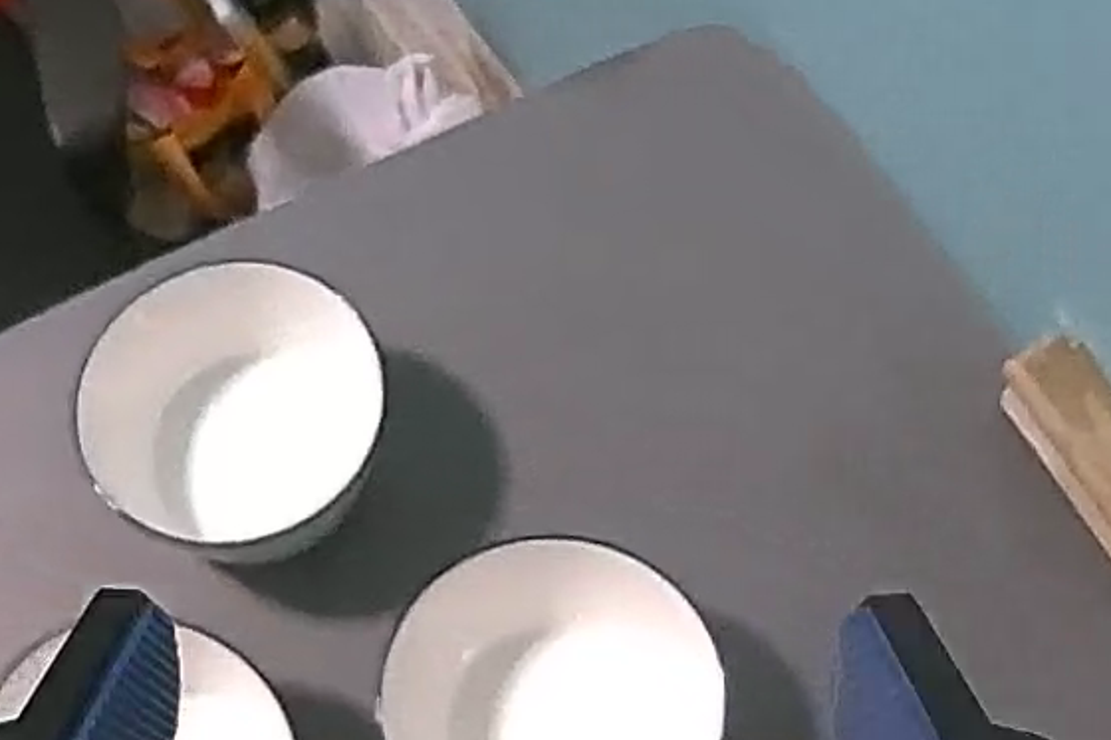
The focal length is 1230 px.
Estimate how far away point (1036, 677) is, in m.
0.416
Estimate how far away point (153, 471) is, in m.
0.439
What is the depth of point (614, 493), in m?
0.456
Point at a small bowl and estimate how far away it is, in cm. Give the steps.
Pixel: (552, 687)
Endpoints: (379, 707), (723, 707)
Span in the image = 723 - 379 = 344 px
Real span ≈ 10.7 cm
Depth = focal length * real span / span in the image = 1230 * 10.7 / 344 = 38.3 cm
